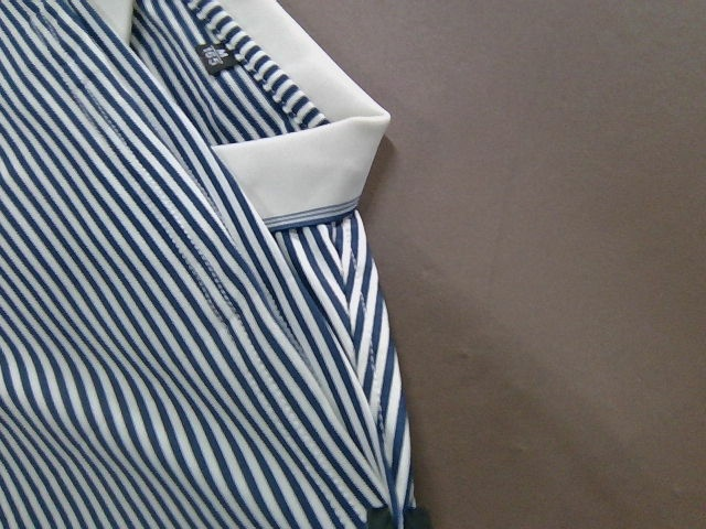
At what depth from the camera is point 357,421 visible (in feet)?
0.619

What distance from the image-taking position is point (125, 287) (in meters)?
0.204

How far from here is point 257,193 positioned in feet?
0.691

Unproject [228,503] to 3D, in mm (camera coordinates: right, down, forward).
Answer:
(-47, 90, 191)

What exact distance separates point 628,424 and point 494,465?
52mm

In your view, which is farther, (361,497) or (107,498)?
(107,498)

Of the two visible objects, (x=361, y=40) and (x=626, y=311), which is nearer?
(x=626, y=311)

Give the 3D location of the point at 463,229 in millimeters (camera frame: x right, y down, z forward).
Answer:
(45, -13, 208)

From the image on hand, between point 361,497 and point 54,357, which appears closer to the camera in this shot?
point 361,497

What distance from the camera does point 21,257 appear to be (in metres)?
0.216

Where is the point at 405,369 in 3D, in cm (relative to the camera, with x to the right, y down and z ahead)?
(2.0, 4.3, 20.3)

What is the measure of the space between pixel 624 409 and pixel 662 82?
0.431ft

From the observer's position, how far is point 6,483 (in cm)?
21.3

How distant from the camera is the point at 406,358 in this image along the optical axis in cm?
20.4

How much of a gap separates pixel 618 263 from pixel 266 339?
140 mm

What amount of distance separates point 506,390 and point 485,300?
1.41 inches

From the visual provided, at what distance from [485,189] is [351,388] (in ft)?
0.317

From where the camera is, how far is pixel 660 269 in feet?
0.645

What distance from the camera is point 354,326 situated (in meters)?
0.200

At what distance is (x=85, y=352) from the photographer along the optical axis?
0.211m

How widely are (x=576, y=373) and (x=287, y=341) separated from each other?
0.111m
